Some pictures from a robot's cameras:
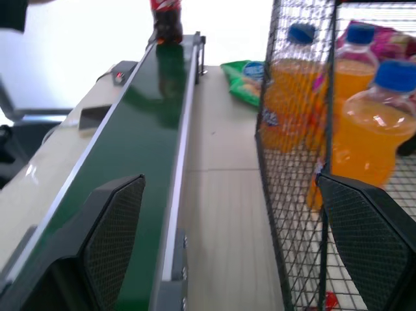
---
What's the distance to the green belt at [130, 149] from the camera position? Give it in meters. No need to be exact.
Approximately 0.26 m
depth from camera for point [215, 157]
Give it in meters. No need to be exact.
Approximately 0.36 m
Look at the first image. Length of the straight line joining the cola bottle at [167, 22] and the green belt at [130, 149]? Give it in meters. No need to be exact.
Approximately 0.37 m
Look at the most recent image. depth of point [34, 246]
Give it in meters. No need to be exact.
Approximately 0.17 m
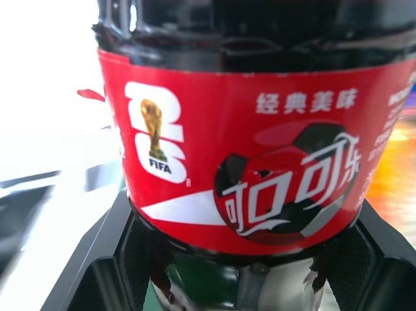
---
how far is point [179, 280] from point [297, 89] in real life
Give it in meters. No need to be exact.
Approximately 0.05 m
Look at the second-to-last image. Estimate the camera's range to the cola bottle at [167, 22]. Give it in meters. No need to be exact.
Approximately 0.51 m
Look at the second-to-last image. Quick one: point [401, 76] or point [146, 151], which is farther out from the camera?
Point [146, 151]
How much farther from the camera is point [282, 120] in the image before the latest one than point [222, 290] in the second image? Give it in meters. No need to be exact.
0.23 m
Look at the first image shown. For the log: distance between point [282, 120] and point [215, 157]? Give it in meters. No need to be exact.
Approximately 0.11 m
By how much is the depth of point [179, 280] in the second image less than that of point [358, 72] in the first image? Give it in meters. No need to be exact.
0.18 m
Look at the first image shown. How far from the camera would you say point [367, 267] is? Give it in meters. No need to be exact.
Approximately 0.07 m
